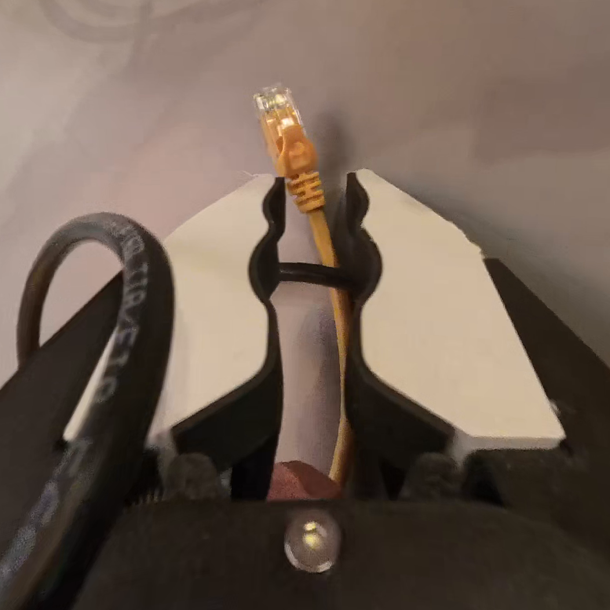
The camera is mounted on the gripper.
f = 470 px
Can you tell if the spot at (x=147, y=24) is more than 39 cm away from the camera?
A. No
B. Yes
Answer:
A. No
Can you tell if the spot at (x=27, y=251) is more than 40 cm away from the camera?
A. Yes
B. No
Answer:
B. No
Can you tell if the spot at (x=558, y=248) is more than 8 cm away from the camera?
A. Yes
B. No
Answer:
A. Yes
Can you tell if the spot at (x=524, y=64) is more than 9 cm away from the camera?
A. No
B. Yes
Answer:
B. Yes
